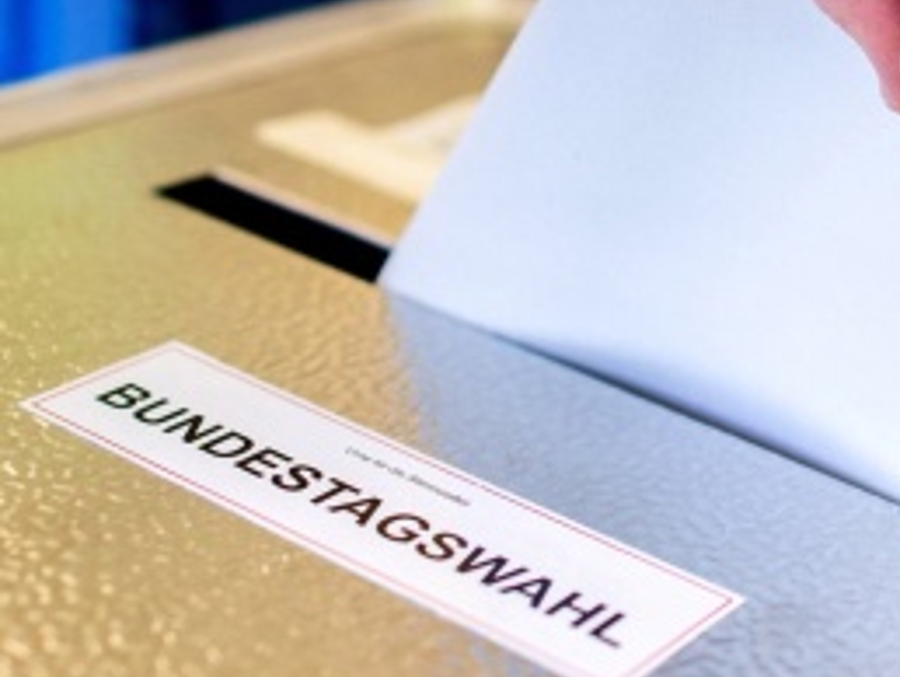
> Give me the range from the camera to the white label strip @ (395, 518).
63.1 cm
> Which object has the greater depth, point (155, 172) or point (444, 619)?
point (155, 172)
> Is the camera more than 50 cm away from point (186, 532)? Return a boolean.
true
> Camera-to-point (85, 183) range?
79.5 cm
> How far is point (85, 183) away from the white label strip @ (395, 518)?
20.5 cm
